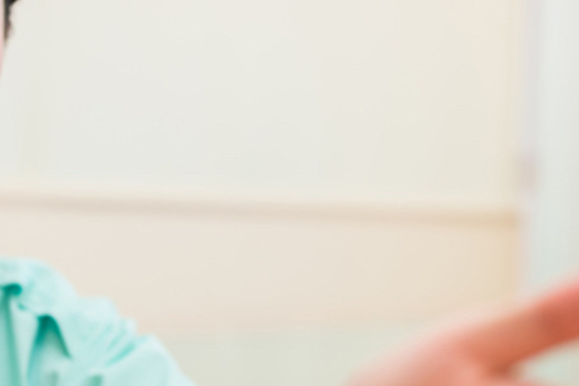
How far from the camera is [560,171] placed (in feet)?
5.45

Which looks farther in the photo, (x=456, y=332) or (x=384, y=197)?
(x=384, y=197)

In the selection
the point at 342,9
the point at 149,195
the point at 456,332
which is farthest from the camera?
the point at 342,9

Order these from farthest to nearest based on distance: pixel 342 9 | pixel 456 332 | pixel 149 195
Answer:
pixel 342 9
pixel 149 195
pixel 456 332

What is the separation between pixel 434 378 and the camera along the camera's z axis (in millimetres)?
306

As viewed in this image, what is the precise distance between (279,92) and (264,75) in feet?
0.13

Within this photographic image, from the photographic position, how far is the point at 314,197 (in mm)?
1423

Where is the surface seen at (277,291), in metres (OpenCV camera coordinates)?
(-0.02, 0.16, 1.37)

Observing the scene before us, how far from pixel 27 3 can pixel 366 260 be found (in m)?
0.71

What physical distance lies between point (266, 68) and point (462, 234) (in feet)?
1.69

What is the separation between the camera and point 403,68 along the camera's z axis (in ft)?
5.01

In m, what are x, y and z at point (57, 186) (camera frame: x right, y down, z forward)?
(-0.32, -0.01, 1.15)

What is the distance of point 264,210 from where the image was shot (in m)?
1.36

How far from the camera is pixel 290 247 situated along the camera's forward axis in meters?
1.40

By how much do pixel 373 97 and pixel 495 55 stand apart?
30 cm

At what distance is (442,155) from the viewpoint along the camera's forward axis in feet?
5.17

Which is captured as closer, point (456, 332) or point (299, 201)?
point (456, 332)

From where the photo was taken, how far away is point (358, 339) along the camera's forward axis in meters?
1.48

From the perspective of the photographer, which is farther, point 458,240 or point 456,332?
point 458,240

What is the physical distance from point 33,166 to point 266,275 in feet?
1.38

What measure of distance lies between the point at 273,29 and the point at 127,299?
1.62 feet

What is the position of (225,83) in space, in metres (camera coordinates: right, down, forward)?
(-0.10, -0.17, 1.32)

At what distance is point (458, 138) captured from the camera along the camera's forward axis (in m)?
1.60
